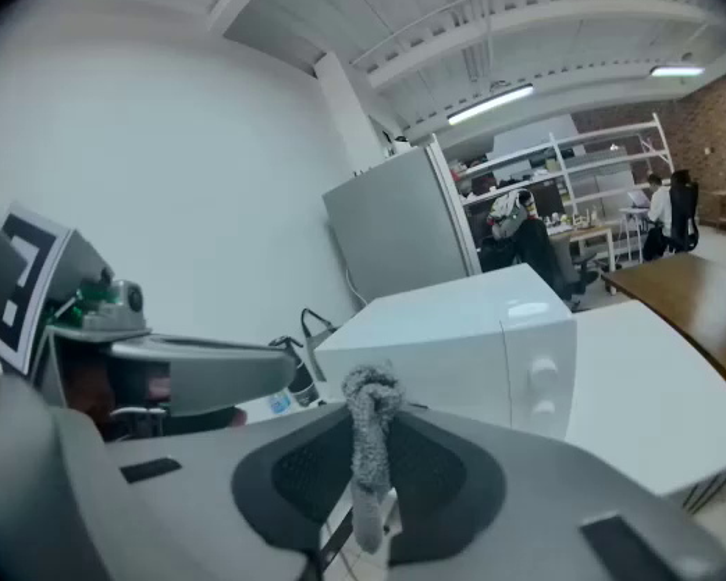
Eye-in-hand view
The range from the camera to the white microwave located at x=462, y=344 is 27.3 centimeters.
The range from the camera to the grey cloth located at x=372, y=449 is 8.5 centimeters.
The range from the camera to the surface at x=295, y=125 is 101.3 centimeters.
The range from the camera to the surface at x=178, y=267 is 49.8 centimeters.
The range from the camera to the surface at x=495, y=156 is 285.9 centimeters.
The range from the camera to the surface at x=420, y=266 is 84.6 centimeters.
